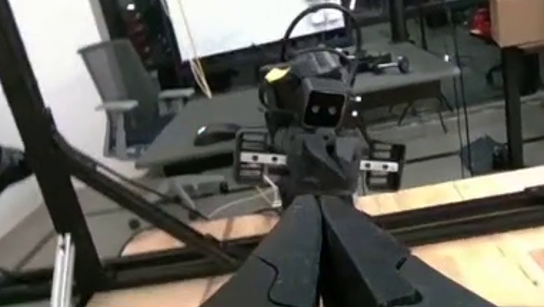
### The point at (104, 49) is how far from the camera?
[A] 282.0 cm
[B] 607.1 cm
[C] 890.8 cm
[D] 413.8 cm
A

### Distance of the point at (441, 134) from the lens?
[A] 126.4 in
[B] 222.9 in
A

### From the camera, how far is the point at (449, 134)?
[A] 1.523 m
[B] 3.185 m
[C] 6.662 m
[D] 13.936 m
B

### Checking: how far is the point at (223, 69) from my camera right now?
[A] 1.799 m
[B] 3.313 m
B

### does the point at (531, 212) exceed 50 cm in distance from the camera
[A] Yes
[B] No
A

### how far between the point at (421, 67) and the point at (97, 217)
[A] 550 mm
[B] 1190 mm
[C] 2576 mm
C

